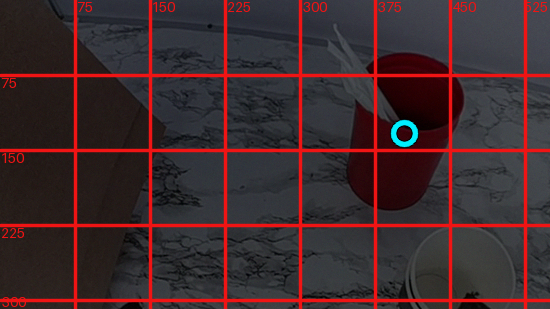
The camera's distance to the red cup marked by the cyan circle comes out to 31.3 cm.
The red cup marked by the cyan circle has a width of 9.3 cm.
